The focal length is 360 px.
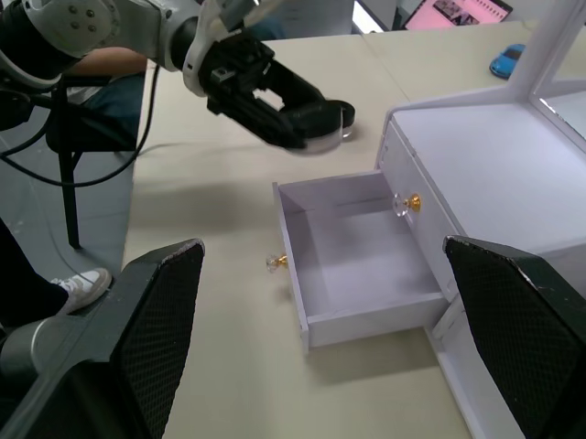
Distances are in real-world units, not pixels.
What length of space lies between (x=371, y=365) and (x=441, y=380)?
0.056 m

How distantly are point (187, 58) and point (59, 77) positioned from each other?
0.139 meters

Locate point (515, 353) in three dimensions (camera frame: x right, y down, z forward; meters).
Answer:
(0.045, 0.028, 0.072)

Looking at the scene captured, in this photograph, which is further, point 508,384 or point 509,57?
point 509,57

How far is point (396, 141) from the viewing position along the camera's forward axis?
11.44 inches

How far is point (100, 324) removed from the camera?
6.0 cm

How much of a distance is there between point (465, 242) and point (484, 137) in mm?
226

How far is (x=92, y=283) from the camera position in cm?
107.0

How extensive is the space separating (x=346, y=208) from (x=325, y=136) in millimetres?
109

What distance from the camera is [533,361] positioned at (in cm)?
6.7

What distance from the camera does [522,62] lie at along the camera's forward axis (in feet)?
0.938

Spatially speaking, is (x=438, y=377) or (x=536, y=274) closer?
(x=536, y=274)

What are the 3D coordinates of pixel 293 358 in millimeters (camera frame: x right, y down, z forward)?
(-1, 112, 286)

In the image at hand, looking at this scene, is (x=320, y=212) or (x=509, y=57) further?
(x=509, y=57)

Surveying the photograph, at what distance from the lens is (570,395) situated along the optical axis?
6.0 cm

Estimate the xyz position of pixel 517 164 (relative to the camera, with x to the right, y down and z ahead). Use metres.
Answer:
(0.163, -0.039, 0.261)

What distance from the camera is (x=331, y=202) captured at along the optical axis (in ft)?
1.177

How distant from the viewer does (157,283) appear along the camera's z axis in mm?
70

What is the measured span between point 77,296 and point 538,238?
1.137 metres

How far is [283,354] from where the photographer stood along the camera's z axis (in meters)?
0.288

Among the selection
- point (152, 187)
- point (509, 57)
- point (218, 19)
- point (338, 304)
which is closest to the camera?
point (218, 19)

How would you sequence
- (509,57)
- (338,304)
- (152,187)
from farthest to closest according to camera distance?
(509,57)
(152,187)
(338,304)

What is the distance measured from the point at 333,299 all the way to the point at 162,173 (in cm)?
24.8
